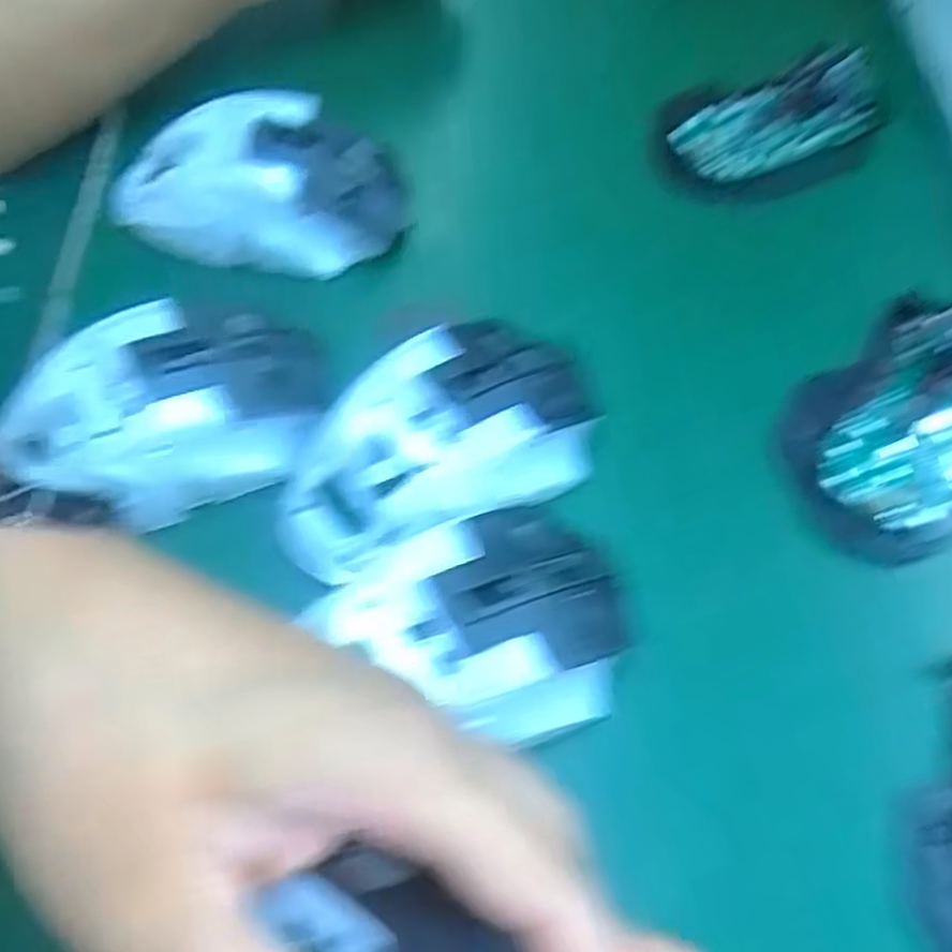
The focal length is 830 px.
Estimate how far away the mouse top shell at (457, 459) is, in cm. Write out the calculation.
Endpoints: (277, 522), (592, 395)
Real span ≈ 11.2 cm
Apparent span = sqrt((592 - 277)^2 + (522 - 395)^2) = 340 px
Depth = focal length * real span / apparent span = 830 * 11.2 / 340 = 27.3 cm
